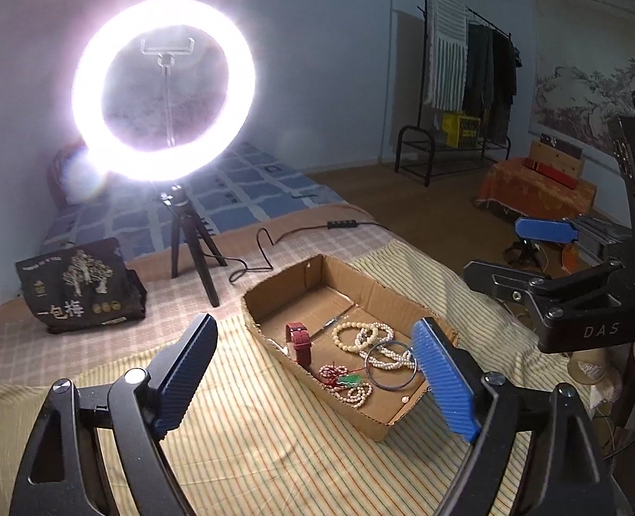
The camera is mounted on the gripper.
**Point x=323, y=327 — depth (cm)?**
Depth: 41.5 cm.

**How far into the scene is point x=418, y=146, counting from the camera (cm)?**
Close to 184.3 cm.

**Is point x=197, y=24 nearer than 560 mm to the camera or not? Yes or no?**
yes

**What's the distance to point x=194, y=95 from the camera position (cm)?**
About 32.0 cm.

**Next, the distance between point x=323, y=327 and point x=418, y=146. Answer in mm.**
About 1832 mm apart.

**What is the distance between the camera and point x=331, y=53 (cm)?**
It's roughly 156.5 cm from the lens.

